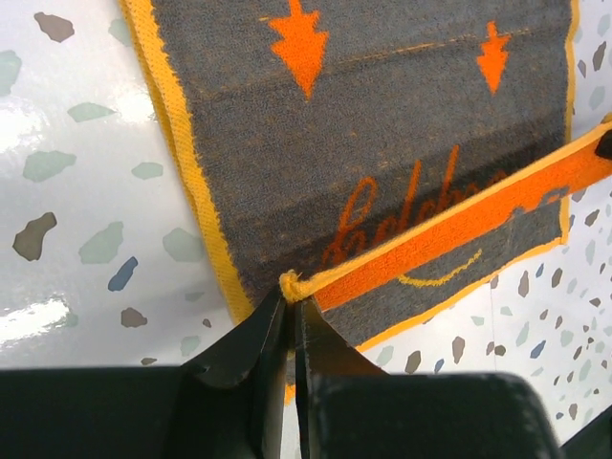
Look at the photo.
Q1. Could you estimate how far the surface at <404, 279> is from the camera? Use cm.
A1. Estimated at 21.4 centimeters.

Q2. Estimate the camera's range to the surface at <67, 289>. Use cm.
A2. The camera is 14.6 centimeters from the surface at <67, 289>.

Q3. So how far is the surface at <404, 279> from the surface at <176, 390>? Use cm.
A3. Looks like 19.4 centimeters.

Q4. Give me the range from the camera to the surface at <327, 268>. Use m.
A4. Depth: 0.189 meters.

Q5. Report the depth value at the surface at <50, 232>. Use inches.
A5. Somewhere near 5.5 inches.

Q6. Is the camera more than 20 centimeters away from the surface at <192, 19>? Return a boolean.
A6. False

